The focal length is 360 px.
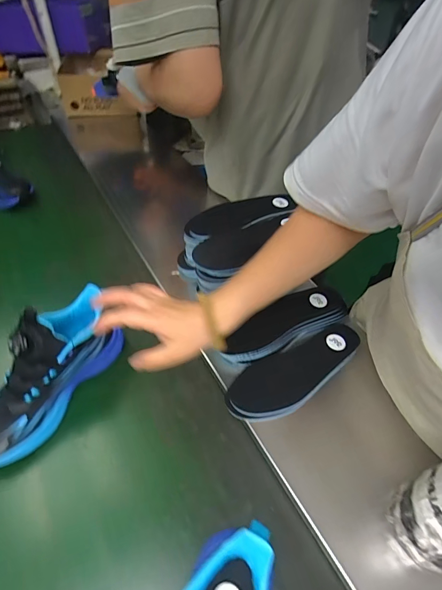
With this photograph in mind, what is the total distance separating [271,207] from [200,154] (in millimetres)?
752

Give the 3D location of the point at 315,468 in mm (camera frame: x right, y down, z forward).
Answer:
(131, 239, 491)

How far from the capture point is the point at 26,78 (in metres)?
1.266

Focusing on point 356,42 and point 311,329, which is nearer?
point 311,329

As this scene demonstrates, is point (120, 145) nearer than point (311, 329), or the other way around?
point (311, 329)

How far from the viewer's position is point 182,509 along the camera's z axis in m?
0.416

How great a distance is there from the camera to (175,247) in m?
0.958

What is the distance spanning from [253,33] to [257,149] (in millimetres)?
178

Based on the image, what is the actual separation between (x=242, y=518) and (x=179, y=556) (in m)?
0.077

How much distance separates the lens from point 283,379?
1.584ft

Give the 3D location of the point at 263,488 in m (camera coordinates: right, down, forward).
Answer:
(0.050, 0.226, 0.417)

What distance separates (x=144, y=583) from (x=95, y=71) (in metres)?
1.496

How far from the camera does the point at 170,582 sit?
367mm

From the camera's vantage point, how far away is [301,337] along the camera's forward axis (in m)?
0.537

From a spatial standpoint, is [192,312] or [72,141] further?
[72,141]

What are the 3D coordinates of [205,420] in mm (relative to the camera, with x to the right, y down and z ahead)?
(-21, 167, 475)

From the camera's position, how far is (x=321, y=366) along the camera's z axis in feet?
1.630

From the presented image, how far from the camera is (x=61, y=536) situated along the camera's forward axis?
15.63 inches

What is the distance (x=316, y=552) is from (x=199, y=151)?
1198 mm

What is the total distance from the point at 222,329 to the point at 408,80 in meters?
0.260

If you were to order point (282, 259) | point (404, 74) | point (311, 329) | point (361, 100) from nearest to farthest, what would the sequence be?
point (404, 74) → point (361, 100) → point (282, 259) → point (311, 329)

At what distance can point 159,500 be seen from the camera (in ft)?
1.391

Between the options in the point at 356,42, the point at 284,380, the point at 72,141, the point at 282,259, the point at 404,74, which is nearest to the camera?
the point at 404,74
